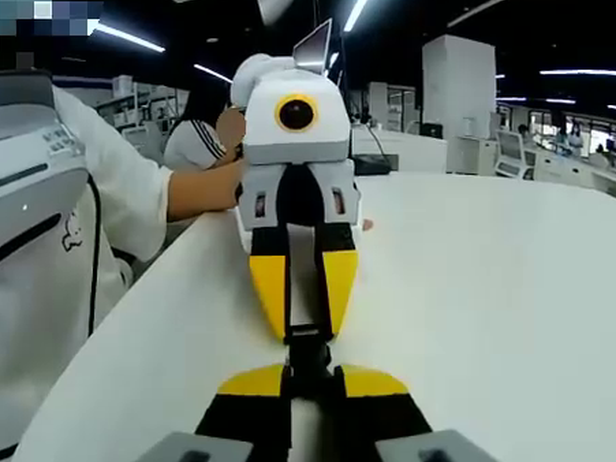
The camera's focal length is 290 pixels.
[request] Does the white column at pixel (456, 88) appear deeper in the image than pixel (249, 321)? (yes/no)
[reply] Yes
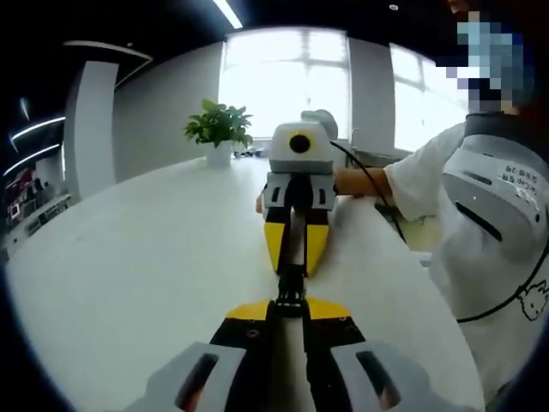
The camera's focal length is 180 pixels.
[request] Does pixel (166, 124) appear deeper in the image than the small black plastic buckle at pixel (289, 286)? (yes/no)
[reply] Yes
